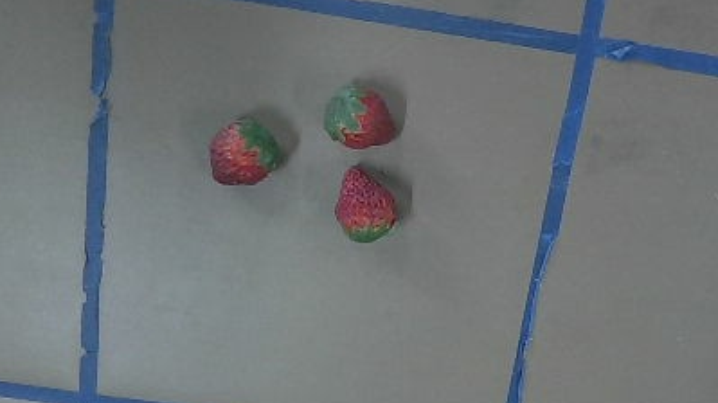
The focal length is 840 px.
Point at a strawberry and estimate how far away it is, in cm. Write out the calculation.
Pixel: (366, 207)
Edges: (340, 191), (389, 230)
Size in the image = √((389 - 340)² + (230 - 191)²) = 63 px
Actual size ≈ 3.2 cm
Depth = focal length × actual size / size in the image = 840 × 3.2 / 63 = 42.7 cm
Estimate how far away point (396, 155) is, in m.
0.44
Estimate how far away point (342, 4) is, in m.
0.42
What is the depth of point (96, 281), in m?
0.46
